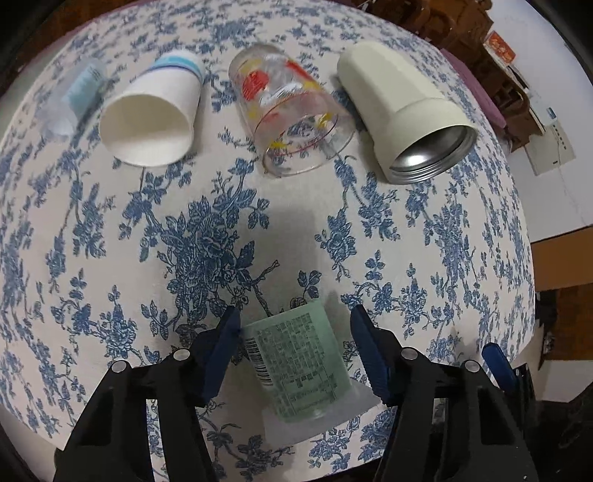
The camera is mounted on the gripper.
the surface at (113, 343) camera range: 4.4 inches.
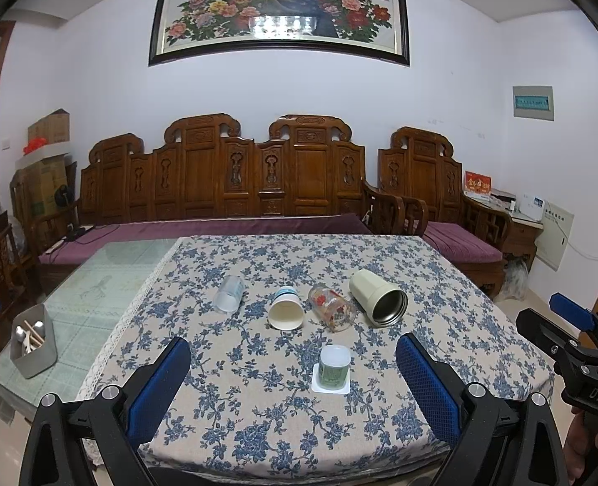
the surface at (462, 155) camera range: 63.6 inches.
